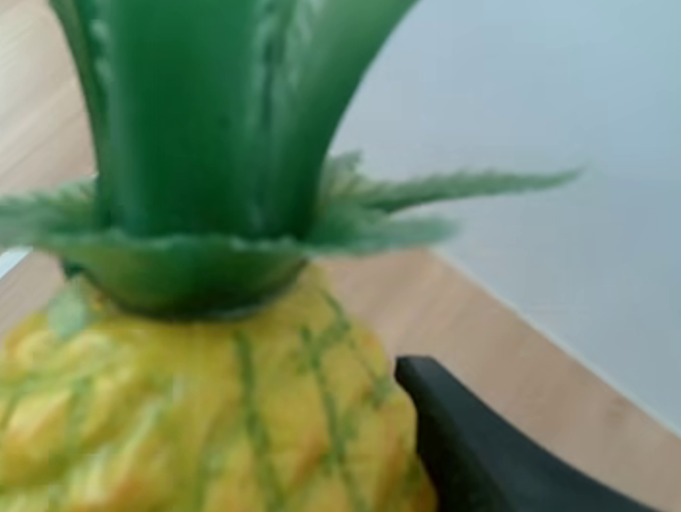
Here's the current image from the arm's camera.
Report the depth value at the pineapple seen at (x=196, y=462). In metres, please.
0.079 meters.
Of pixel (x=371, y=278) and pixel (x=575, y=237), is the latter farther from the camera? True or false?
False.
Estimate the distance from the camera to pixel (x=255, y=396). In metres, please.
0.084 meters.
Pixel (x=551, y=353) vs pixel (x=604, y=288): how much deeper into the scene is the first? In metres, please.
0.060 meters.
How far is it from the pineapple seen at (x=196, y=462) over to pixel (x=551, y=353)? In metres, please.
0.399 meters.
Who's farther from the camera here, pixel (x=484, y=222) or pixel (x=59, y=156)?
Pixel (x=59, y=156).
Work out how far pixel (x=484, y=222) is from pixel (x=575, y=237). In metres, please.
0.062 meters.
